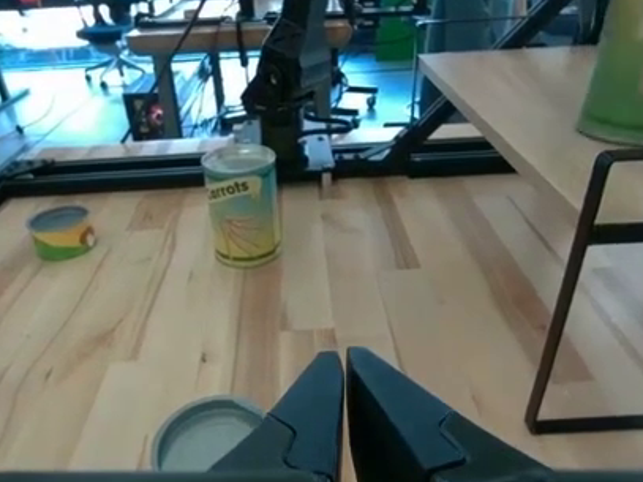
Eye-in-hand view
The width of the yellow-green can at pixel column 240, row 173 is 2.4 inches.
In this image, the depth of the yellow-green can at pixel column 240, row 173 is roughly 17.4 inches.
In real life, the yellow-green can at pixel column 240, row 173 is about 4.5 inches long.
